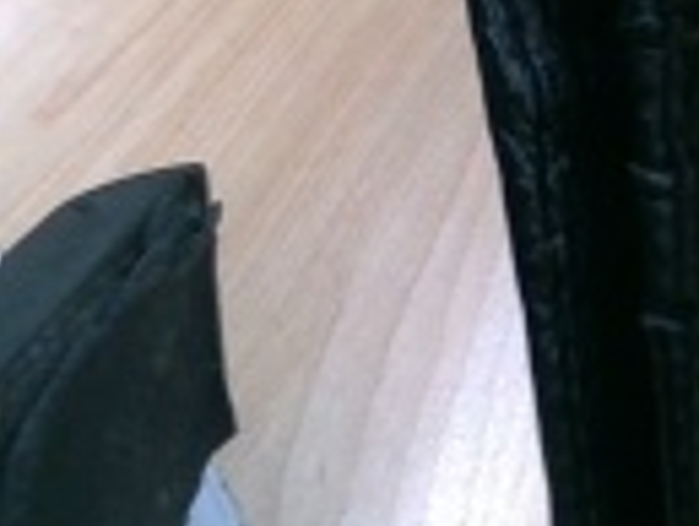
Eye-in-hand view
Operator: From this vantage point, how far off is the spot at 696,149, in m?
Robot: About 0.071 m
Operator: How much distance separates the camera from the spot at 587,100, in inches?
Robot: About 2.7 in
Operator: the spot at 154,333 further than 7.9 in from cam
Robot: No
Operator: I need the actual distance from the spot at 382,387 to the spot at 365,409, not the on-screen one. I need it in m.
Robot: About 0.006 m
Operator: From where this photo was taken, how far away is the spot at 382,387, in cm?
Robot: About 25.4 cm
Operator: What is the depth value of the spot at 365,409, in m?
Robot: About 0.252 m
